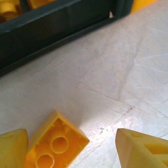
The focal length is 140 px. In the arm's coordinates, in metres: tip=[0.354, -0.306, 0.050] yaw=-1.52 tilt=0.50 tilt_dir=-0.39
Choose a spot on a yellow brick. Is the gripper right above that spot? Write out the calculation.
Yellow brick: pixel (56, 145)
Where the gripper would land: (69, 132)
Gap right in the image ≈ -0.008 m
Gap up in the image ≈ -0.010 m
Image right, in the arm's axes = (cos(yaw), sin(yaw)) = (cos(-1.52), sin(-1.52)) = (0.051, -0.999)
Image up, in the arm's axes = (-sin(yaw), cos(yaw)) = (0.999, 0.051)
Move = gap right × image right + gap up × image up = -0.008 × (0.051, -0.999) + (-0.010) × (0.999, 0.051) = (-0.010, 0.007) m
New position = tip + move = (0.354, -0.306) + (-0.010, 0.007) = (0.344, -0.299) m
Distance to move = √((-0.010)² + 0.007²) = 0.012 m
Lined up (within 0.02 m)? 0.012 < 0.02, so yes
